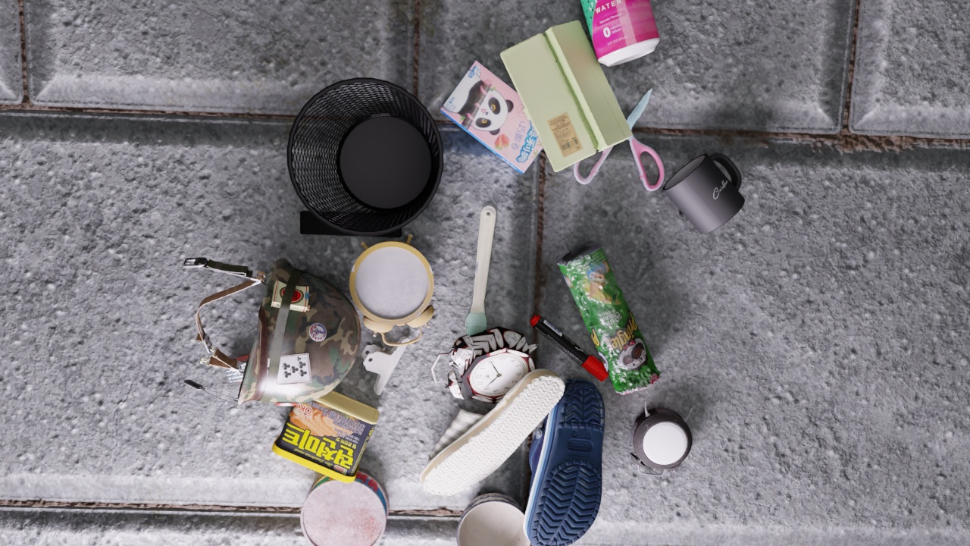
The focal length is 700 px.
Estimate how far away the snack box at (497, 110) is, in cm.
100.7
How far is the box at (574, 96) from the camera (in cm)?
97.9
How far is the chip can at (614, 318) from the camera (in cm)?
102.9
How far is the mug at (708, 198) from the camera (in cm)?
101.1
